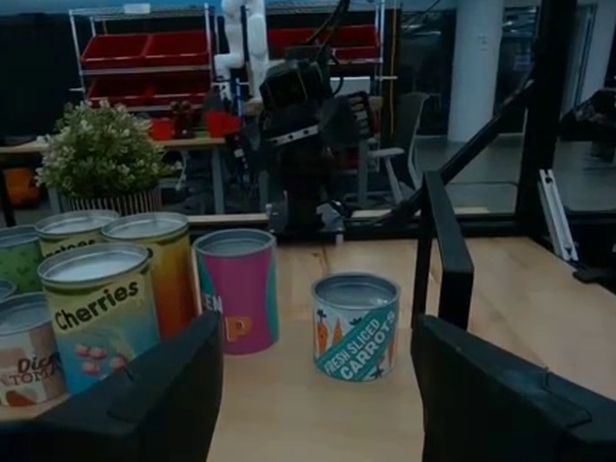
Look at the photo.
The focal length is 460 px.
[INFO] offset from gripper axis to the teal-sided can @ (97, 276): 12 cm left and 5 cm down.
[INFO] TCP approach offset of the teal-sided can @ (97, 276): 15 cm.
